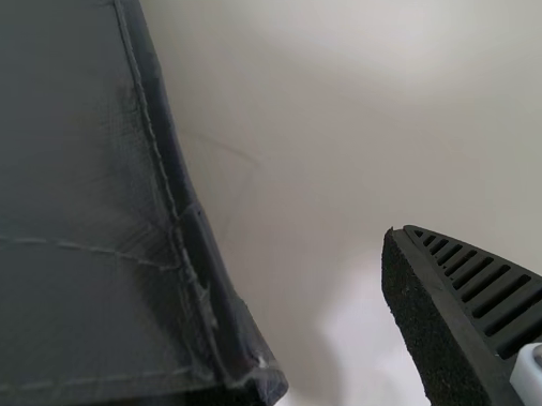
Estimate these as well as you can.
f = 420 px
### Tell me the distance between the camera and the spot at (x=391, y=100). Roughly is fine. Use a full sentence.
The z-distance from the camera to the spot at (x=391, y=100) is 6 in.

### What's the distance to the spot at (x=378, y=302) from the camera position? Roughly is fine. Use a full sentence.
From the viewpoint of this photo, the spot at (x=378, y=302) is 6 in away.

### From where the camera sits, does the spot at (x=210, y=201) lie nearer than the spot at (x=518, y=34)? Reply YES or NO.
NO

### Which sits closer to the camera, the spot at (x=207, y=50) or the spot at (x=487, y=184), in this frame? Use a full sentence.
Checking the spot at (x=207, y=50) against the spot at (x=487, y=184), the one with less depth is the spot at (x=487, y=184).

